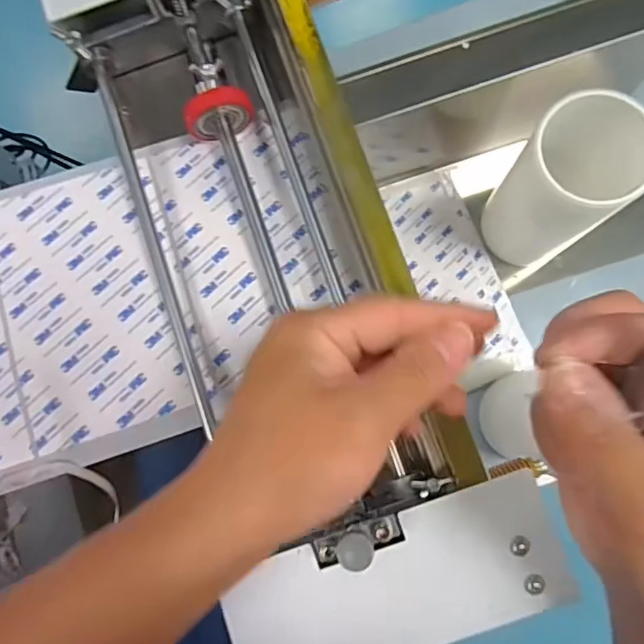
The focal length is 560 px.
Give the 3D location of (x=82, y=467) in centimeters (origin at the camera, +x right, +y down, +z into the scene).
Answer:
(-16.3, 9.8, 37.8)

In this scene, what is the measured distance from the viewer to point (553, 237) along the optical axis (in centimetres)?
47.3

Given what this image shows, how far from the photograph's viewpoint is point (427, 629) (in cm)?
30.3

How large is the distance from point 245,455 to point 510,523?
177 millimetres

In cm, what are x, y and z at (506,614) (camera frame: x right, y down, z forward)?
(9.7, 15.4, 29.8)

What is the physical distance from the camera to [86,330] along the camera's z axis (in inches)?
15.25

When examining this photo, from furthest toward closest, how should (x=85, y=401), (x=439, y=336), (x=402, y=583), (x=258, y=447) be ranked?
(x=85, y=401)
(x=402, y=583)
(x=439, y=336)
(x=258, y=447)

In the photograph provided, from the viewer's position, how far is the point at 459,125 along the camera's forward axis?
23.89 inches

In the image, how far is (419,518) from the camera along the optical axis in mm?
309

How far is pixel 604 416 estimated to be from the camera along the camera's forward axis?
0.20 meters

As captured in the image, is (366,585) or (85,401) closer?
(366,585)

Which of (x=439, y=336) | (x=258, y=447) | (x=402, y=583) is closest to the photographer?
(x=258, y=447)

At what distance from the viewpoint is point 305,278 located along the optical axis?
1.288ft

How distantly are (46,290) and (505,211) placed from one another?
0.39 meters

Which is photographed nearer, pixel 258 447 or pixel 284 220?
pixel 258 447

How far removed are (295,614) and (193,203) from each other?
278mm

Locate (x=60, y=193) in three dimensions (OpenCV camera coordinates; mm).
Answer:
(-193, -95, 409)

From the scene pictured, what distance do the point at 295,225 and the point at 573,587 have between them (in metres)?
0.28

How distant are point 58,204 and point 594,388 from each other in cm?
37.2

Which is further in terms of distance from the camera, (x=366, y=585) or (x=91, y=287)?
(x=91, y=287)

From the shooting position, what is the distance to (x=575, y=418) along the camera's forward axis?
200 mm

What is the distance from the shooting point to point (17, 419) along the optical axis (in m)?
0.38

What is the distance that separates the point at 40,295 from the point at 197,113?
0.17 metres
